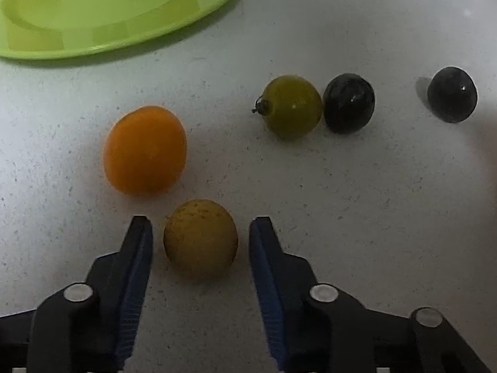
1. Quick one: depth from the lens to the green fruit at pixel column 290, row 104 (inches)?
5.7 in, roughly.
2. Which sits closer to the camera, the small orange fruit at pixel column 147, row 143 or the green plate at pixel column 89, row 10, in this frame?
It looks like the small orange fruit is nearer.
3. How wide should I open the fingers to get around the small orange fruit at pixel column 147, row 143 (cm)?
3.1 cm, roughly.
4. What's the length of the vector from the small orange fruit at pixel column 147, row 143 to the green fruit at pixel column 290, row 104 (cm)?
6.1 cm or so.
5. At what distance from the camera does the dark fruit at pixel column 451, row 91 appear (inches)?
6.1 in from the camera.
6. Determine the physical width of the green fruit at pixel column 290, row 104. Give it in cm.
Around 2.7 cm, I'd say.
